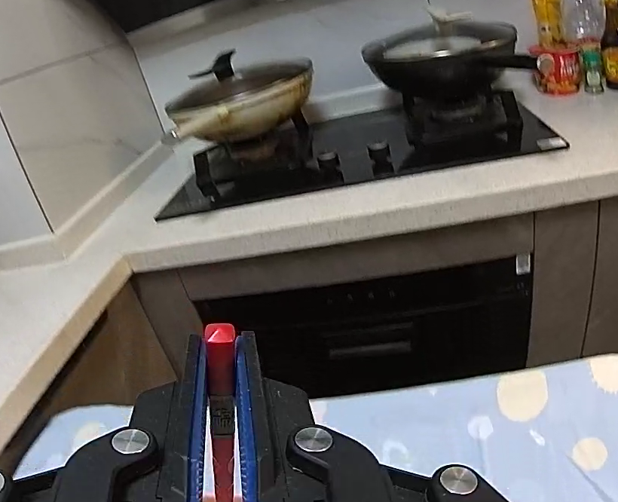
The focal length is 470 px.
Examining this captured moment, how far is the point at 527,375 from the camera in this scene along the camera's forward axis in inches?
15.63

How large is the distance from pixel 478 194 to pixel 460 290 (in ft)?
0.563

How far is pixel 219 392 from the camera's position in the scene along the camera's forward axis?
4.36 inches

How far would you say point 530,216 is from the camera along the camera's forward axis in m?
0.648

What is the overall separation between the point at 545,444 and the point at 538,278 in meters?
0.411

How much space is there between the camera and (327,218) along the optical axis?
681 mm

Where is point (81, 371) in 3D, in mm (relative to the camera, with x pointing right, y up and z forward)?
(-324, -179, 606)

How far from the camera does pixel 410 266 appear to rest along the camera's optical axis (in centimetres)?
71.4

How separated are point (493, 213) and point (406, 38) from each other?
401 mm

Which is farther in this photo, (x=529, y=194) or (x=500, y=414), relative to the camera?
(x=529, y=194)

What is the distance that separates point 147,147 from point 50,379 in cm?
75.9

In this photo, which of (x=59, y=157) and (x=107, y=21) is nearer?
(x=59, y=157)

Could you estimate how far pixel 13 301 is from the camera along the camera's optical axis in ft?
2.223

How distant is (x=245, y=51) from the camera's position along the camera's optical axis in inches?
43.87

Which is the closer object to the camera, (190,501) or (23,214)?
(190,501)

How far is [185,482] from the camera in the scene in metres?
0.070

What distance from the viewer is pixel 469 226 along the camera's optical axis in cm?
66.7

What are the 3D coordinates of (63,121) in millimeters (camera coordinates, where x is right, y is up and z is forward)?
(-485, 262, 820)

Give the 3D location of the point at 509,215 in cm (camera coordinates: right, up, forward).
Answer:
(30.1, 5.0, 64.9)

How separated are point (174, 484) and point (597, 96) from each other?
1108 mm

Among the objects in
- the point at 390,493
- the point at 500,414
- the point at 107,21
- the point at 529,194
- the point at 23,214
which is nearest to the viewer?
the point at 390,493

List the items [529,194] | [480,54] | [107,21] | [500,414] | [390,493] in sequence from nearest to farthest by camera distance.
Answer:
[390,493] → [500,414] → [529,194] → [480,54] → [107,21]

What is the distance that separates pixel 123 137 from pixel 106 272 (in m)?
0.472
